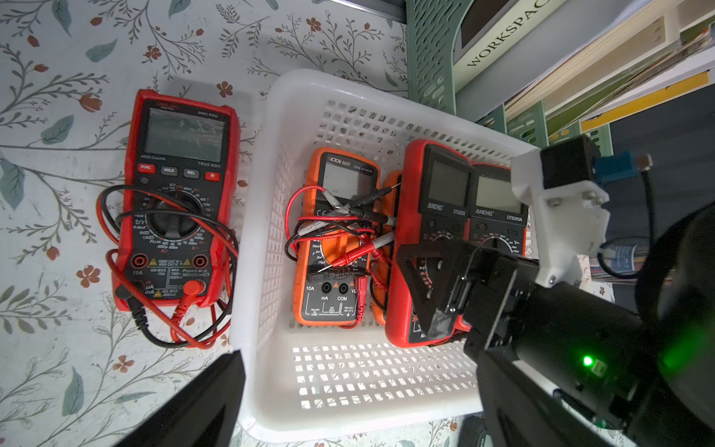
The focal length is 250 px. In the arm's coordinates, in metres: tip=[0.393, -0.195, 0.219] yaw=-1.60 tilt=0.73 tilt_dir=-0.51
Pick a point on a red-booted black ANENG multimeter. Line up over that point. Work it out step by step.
Red-booted black ANENG multimeter: pixel (497, 222)
Going straight down, the gripper lands at: (293, 306)
Offset right in the picture ≈ 0.227 m
Offset up in the picture ≈ 0.083 m
Picture right, in the arm's axes = (cos(yaw), sin(yaw)) = (cos(-1.60), sin(-1.60)) = (-0.029, -1.000)
Picture up, in the arm's axes = (-sin(yaw), cos(yaw)) = (1.000, -0.029)
Move = offset right × picture right + offset up × picture up = 0.227 × (-0.029, -1.000) + 0.083 × (1.000, -0.029) = (0.076, -0.229) m
Target = tip + move = (0.393, -0.195) + (0.076, -0.229) = (0.469, -0.424) m
Distance to move = √(0.076² + (-0.229)²) = 0.241 m
Lined up to begin with (within 0.02 m)? 0.241 ≥ 0.02, so no
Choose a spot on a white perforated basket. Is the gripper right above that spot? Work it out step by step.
White perforated basket: pixel (331, 382)
Going straight down, the gripper lands at: (293, 306)
Offset right in the picture ≈ 0.029 m
Offset up in the picture ≈ -0.058 m
Picture right, in the arm's axes = (cos(yaw), sin(yaw)) = (cos(-1.60), sin(-1.60)) = (-0.029, -1.000)
Picture up, in the arm's axes = (-sin(yaw), cos(yaw)) = (1.000, -0.029)
Move = offset right × picture right + offset up × picture up = 0.029 × (-0.029, -1.000) + (-0.058) × (1.000, -0.029) = (-0.059, -0.027) m
Target = tip + move = (0.393, -0.195) + (-0.059, -0.027) = (0.334, -0.222) m
Distance to move = √((-0.059)² + (-0.027)²) = 0.065 m
Lined up (within 0.02 m)? 0.065 ≥ 0.02, so no
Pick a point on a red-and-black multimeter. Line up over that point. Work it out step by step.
Red-and-black multimeter: pixel (182, 146)
Going straight down, the gripper lands at: (293, 306)
Offset right in the picture ≈ -0.101 m
Offset up in the picture ≈ 0.131 m
Picture right, in the arm's axes = (cos(yaw), sin(yaw)) = (cos(-1.60), sin(-1.60)) = (-0.029, -1.000)
Picture up, in the arm's axes = (-sin(yaw), cos(yaw)) = (1.000, -0.029)
Move = offset right × picture right + offset up × picture up = -0.101 × (-0.029, -1.000) + 0.131 × (1.000, -0.029) = (0.134, 0.097) m
Target = tip + move = (0.393, -0.195) + (0.134, 0.097) = (0.527, -0.098) m
Distance to move = √(0.134² + 0.097²) = 0.165 m
Lined up to begin with (within 0.02 m)? 0.165 ≥ 0.02, so no
